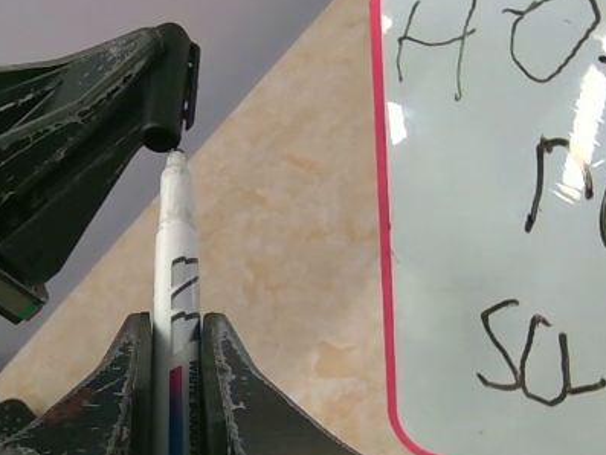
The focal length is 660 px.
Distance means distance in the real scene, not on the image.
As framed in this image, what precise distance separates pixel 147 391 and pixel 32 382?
606 mm

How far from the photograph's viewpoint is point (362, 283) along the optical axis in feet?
1.693

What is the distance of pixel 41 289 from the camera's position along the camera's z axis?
207 mm

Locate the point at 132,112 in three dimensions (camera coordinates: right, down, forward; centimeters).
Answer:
(-5.0, -3.4, 18.8)

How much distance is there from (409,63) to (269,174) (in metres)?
0.312

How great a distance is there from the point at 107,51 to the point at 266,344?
0.366 m

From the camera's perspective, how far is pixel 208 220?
0.652 metres

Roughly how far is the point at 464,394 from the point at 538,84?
164 mm

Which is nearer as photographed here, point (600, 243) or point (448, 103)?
point (600, 243)

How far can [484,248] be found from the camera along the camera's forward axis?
34.7cm

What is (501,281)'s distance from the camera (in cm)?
34.6

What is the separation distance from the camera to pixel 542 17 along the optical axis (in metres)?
0.311

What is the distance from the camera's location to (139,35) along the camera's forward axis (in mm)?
183

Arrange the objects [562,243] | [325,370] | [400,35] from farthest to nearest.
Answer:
[325,370] > [400,35] > [562,243]

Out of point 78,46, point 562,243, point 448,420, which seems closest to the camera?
point 562,243

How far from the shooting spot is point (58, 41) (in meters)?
0.658

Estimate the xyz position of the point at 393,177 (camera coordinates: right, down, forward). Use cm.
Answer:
(4.7, -2.7, 37.1)

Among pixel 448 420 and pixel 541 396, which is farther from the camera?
pixel 448 420

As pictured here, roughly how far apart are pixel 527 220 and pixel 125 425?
284mm

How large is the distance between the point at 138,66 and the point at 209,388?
0.111m

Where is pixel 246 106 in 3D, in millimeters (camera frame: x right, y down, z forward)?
(-65, -135, 738)

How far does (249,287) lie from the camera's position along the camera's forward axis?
1.866ft

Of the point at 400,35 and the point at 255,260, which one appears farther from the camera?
the point at 255,260
